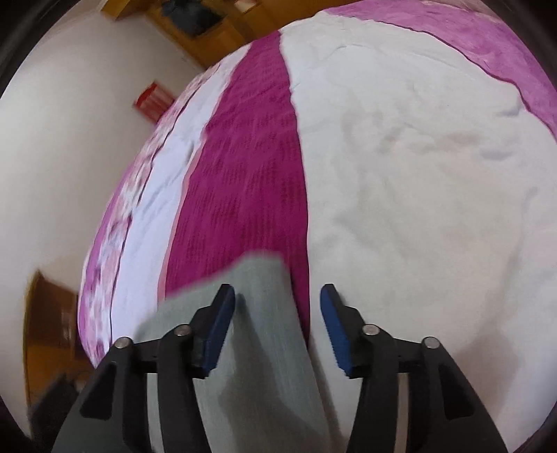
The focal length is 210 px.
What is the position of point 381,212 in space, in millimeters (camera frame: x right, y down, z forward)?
(67, -14, 131)

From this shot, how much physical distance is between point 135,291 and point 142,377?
258mm

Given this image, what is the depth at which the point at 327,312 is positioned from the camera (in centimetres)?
10.4

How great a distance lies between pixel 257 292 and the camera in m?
0.130

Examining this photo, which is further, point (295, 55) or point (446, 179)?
point (295, 55)

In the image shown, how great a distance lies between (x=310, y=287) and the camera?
0.136m

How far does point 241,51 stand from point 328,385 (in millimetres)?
1233

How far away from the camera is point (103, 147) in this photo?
131.1 centimetres

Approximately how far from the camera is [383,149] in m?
0.147

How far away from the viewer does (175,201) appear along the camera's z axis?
29.1cm

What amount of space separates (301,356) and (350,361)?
0.047 metres

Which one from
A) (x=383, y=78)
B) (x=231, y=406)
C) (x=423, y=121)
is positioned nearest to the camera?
(x=231, y=406)

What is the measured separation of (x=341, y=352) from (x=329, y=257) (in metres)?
0.071

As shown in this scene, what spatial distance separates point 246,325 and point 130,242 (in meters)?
0.345

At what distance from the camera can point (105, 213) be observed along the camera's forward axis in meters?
0.660

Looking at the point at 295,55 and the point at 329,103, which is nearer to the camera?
the point at 329,103

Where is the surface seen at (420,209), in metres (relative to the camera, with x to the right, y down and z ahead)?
(0.091, -0.016, 0.116)

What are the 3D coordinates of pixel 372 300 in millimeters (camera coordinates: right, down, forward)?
(54, 38, 112)

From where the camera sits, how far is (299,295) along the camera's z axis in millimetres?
137

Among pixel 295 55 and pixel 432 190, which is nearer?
pixel 432 190

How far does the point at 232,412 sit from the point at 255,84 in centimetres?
49.5

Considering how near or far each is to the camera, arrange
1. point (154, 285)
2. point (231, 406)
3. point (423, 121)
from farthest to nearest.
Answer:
1. point (154, 285)
2. point (423, 121)
3. point (231, 406)

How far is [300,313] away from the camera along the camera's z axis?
132 mm
